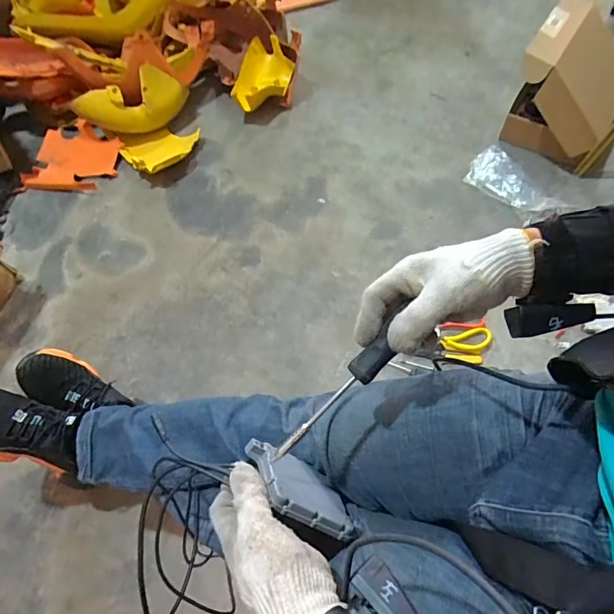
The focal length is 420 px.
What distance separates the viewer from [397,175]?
46.33 inches

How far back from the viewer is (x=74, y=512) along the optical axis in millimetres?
799

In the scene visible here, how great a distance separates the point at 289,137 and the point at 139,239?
0.51 m

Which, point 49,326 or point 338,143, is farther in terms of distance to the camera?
point 338,143

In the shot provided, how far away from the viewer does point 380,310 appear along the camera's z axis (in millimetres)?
410

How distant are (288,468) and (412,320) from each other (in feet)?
0.67

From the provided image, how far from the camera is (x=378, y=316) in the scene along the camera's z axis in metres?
0.41

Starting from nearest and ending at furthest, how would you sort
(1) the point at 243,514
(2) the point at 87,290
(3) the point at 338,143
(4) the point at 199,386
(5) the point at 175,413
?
(1) the point at 243,514
(5) the point at 175,413
(4) the point at 199,386
(2) the point at 87,290
(3) the point at 338,143

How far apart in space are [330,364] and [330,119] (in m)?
0.78

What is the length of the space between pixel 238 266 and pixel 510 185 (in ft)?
2.45

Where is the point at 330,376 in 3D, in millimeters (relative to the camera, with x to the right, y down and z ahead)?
(51, 153, 934)

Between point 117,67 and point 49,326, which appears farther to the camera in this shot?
point 117,67

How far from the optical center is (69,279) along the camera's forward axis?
1058 mm

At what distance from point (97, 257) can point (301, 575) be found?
99.7 cm

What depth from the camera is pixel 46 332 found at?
3.216ft

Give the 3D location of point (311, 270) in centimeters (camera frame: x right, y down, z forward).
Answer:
(1.1, -9.0, 104.6)

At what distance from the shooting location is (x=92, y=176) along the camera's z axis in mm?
1180

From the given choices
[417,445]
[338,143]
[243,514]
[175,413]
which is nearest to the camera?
[243,514]

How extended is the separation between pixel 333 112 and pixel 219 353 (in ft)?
2.71

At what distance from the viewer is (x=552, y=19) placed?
1087 millimetres

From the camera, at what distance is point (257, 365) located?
0.95 m

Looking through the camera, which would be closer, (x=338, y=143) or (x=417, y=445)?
(x=417, y=445)

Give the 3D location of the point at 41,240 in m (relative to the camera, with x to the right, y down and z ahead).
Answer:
(-0.704, -0.176, 1.114)
